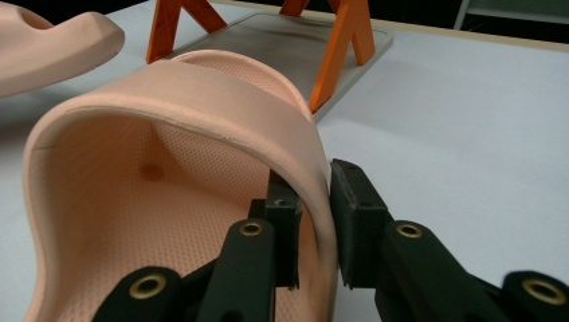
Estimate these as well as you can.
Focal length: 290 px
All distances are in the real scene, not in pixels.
**how far apart the spot at <393, 271> and the spot at <384, 207>**
0.7 inches.

**how far apart the spot at <195, 79> and the spot at <48, 263>**
3.1 inches.

**how far apart the spot at <455, 152> and the spot at <432, 287>**
8.3 inches.

**How far back from the lens is the spot at <393, 271>?**
2.5 inches.

**Which one is deeper in the image, the spot at <48, 263> or the spot at <432, 287>?**
The spot at <48, 263>.

**Which lies at a shorter distance from the camera: the spot at <384, 207> or the spot at <455, 152>?**
The spot at <384, 207>.

**Estimate the distance between the camera and the spot at <195, 79>.**
3.6 inches.

**distance from camera to the spot at <313, 146>?**
4.1 inches.

